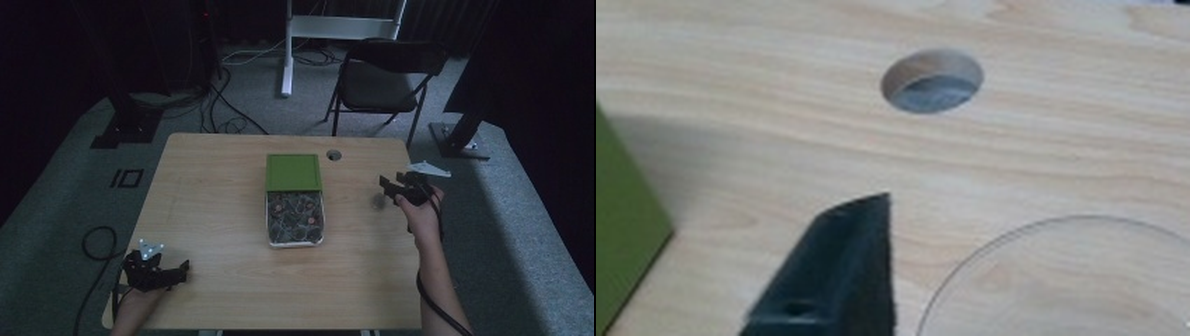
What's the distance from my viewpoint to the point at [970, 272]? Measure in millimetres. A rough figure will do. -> The depth is 149mm.
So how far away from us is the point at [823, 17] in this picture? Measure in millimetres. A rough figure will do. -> I'd say 404mm.
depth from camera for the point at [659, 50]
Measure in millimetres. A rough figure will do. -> Estimated at 407mm.
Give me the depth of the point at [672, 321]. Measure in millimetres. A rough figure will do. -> Depth: 272mm.
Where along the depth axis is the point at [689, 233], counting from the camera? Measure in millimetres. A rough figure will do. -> About 304mm from the camera.
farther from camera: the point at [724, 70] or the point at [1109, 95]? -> The point at [724, 70], by depth.
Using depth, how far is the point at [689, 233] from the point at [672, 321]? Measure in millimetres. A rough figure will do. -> They're about 44mm apart.
